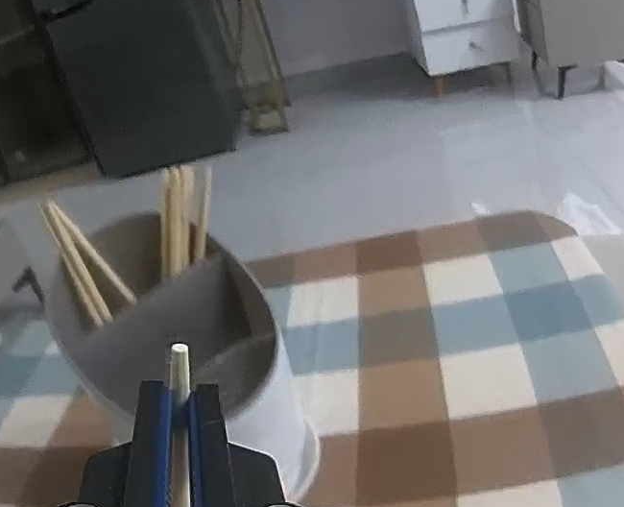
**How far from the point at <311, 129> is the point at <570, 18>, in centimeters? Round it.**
95 centimeters

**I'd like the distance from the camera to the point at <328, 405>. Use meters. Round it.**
0.42 meters

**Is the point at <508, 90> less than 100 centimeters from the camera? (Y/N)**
N

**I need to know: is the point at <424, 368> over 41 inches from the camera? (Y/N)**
N

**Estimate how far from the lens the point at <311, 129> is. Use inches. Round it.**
79 inches

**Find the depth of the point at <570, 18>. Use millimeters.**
1603 millimeters

